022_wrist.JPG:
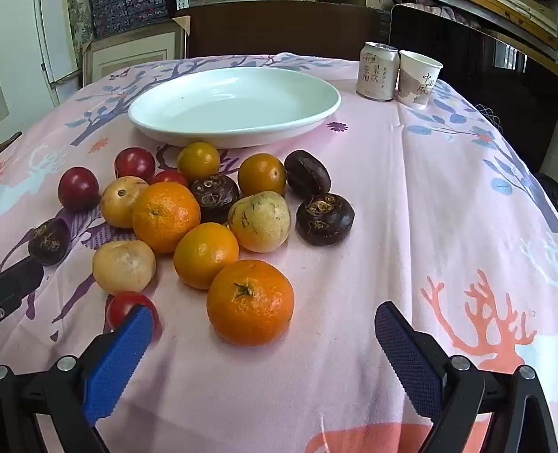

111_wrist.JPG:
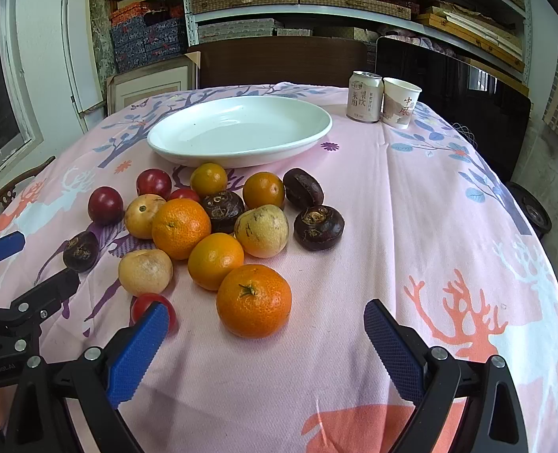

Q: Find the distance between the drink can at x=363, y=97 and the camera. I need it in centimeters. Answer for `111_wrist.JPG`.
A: 36.8 cm
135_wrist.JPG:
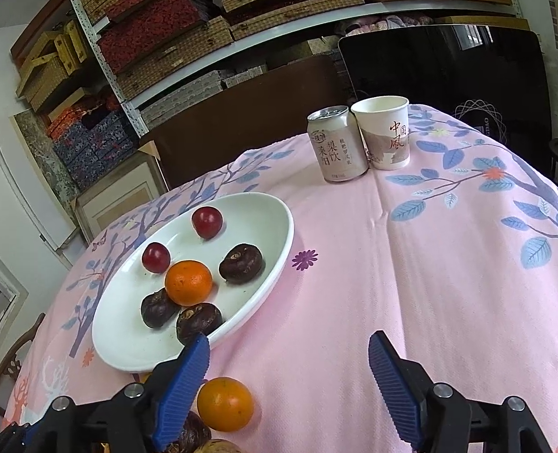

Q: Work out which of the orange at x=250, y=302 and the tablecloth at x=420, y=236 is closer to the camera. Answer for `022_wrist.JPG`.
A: The orange
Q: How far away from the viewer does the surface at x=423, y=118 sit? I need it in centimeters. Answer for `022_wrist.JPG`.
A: 34.7 cm
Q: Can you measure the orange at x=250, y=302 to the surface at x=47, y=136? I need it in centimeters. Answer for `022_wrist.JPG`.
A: 45.1 cm
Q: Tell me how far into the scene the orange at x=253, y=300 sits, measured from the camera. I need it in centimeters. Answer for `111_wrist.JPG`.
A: 12.4 cm
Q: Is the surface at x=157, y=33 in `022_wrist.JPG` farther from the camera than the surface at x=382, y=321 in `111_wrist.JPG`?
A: Yep
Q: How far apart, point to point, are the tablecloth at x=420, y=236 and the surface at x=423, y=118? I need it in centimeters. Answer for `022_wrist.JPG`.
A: 24.8 cm
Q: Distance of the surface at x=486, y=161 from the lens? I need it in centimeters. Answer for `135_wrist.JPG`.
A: 24.8 cm
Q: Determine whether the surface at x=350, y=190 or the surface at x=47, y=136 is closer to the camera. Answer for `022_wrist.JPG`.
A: The surface at x=350, y=190
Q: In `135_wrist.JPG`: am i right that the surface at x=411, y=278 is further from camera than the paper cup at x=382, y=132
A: Nope
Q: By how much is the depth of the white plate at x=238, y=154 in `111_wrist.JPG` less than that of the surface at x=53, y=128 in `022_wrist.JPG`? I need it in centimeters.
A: 11.0 cm
